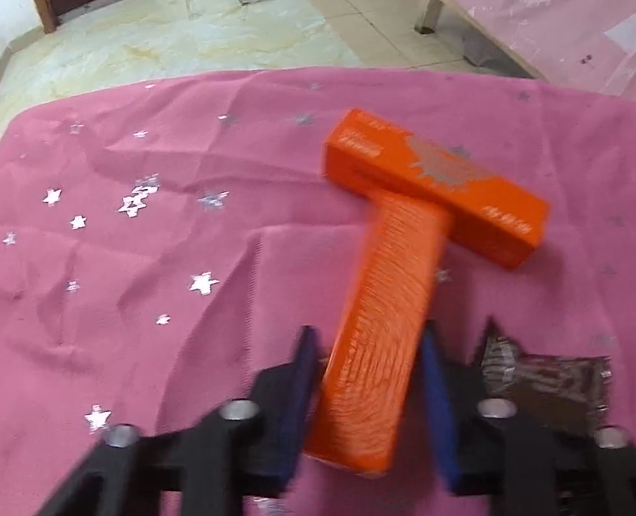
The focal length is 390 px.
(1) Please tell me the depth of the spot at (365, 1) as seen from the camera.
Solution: approx. 165.4 centimeters
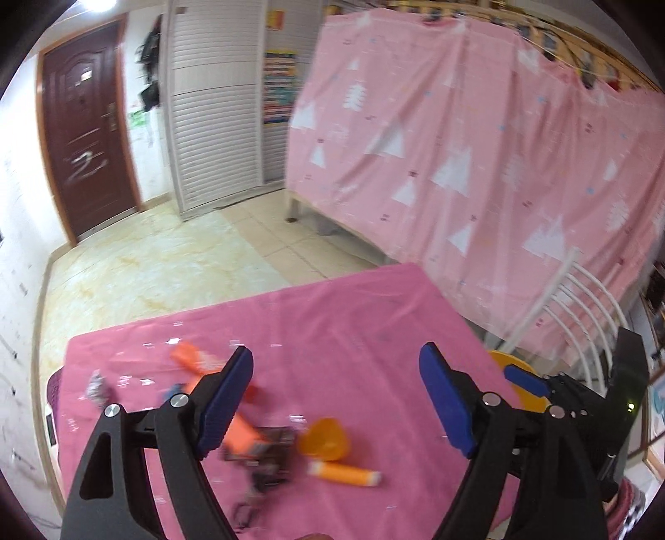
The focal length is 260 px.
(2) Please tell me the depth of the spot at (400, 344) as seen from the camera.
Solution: approx. 29.9 centimeters
